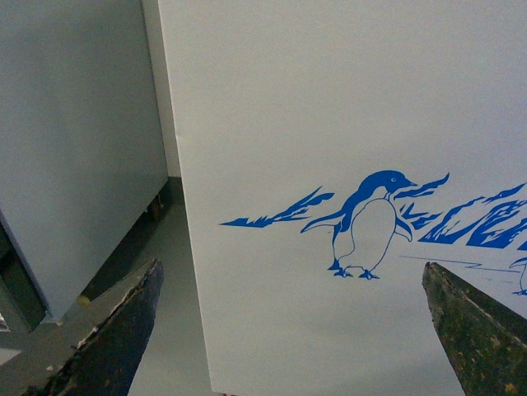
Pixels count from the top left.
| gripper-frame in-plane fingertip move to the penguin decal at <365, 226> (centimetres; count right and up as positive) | +9, -12 |
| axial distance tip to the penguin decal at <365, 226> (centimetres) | 19 |
